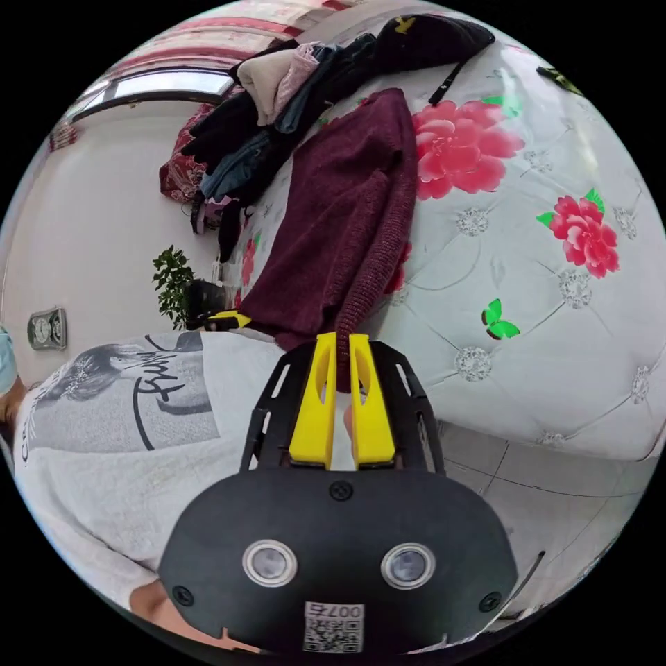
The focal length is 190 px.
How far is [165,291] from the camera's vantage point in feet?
2.585

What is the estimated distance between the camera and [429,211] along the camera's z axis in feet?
0.567

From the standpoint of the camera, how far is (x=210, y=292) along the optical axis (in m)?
0.888

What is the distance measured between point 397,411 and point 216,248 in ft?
5.305

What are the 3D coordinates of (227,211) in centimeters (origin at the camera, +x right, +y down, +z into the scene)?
(-59.3, -73.3, 89.8)

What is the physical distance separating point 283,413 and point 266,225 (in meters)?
0.651

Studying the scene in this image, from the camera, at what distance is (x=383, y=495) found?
0.136 feet

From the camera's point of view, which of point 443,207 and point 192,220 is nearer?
point 443,207

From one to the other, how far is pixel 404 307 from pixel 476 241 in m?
0.102

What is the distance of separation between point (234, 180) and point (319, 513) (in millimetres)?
857

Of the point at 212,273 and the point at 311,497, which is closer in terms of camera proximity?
the point at 311,497

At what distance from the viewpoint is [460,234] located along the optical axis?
0.150m

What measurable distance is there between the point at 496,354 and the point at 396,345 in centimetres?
10.5

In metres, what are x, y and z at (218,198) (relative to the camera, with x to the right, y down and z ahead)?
(-0.468, -0.581, 0.610)

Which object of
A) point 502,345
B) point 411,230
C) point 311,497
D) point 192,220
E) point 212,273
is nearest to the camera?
point 311,497

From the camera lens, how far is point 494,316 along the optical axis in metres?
0.132

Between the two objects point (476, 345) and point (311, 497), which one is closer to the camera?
point (311, 497)

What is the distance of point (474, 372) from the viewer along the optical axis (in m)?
0.147

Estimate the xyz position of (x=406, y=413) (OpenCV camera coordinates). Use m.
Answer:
(0.030, 0.030, 0.070)

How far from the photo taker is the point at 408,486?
43mm

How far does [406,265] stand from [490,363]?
132 mm

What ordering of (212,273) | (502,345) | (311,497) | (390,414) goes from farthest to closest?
(212,273), (502,345), (390,414), (311,497)

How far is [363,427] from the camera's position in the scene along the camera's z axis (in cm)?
6.7
